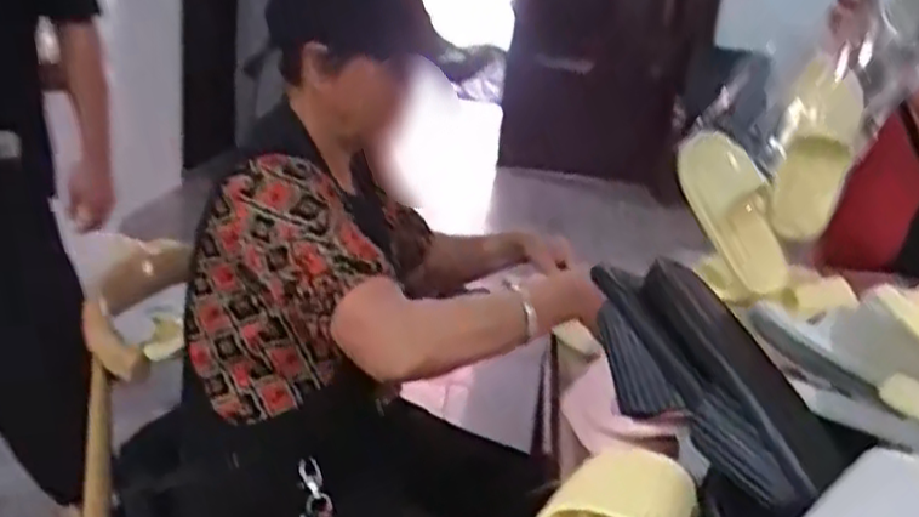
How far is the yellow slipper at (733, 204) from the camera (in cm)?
132.5
